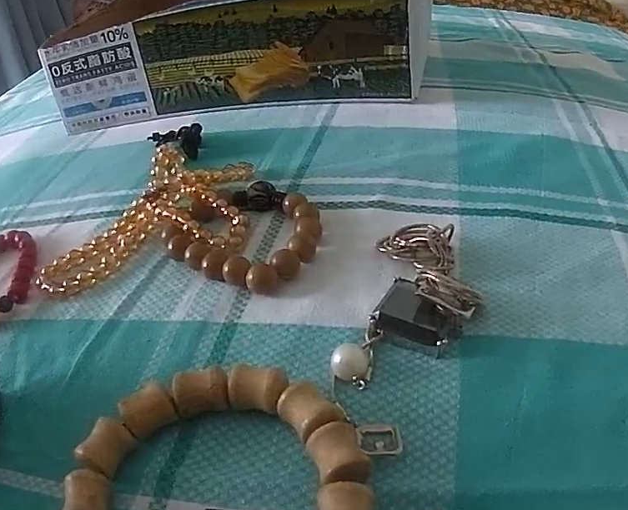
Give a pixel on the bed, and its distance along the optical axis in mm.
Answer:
(623, 394), 140 mm

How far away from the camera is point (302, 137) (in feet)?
1.004

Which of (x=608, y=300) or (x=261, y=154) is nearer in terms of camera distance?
(x=608, y=300)

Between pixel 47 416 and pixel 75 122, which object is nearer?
pixel 47 416

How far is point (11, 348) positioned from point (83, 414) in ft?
0.199

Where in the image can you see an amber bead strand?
(148, 227)

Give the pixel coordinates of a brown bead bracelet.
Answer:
(256, 252)

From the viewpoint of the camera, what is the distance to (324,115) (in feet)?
1.093

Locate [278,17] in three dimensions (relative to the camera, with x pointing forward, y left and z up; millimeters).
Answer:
(313, 23, 158)

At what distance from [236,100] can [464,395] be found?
0.278 metres

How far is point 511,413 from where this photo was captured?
140mm

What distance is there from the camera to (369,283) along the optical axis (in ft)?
0.631

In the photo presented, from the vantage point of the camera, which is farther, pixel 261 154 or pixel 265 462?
pixel 261 154

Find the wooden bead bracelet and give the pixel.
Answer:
(214,502)

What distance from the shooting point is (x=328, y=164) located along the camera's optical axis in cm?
27.4

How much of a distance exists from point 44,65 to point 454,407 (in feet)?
1.247

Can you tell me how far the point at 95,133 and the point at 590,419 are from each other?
0.377 meters

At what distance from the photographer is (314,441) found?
12.9cm

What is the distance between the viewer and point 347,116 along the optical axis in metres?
0.327

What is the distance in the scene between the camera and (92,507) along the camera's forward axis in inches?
4.62

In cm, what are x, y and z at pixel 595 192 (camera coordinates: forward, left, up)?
(23.9, -14.4, 4.0)
